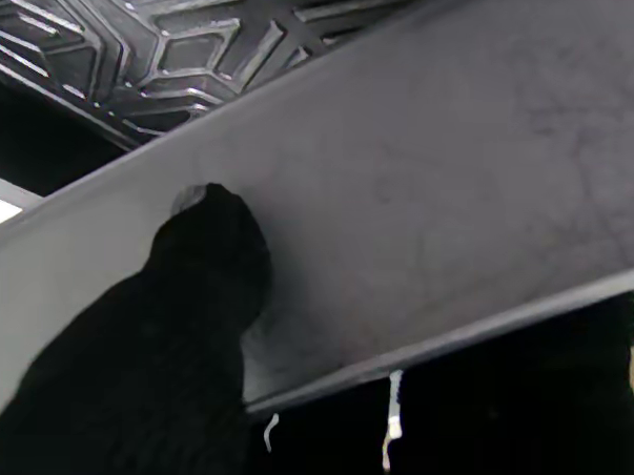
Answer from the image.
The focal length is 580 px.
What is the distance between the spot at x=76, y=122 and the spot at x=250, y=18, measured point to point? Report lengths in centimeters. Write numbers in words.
fifteen centimetres
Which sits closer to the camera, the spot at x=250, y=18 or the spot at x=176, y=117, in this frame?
the spot at x=250, y=18
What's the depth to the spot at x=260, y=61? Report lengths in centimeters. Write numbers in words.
twenty-eight centimetres
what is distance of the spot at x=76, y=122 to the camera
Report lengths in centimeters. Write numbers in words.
thirty-five centimetres
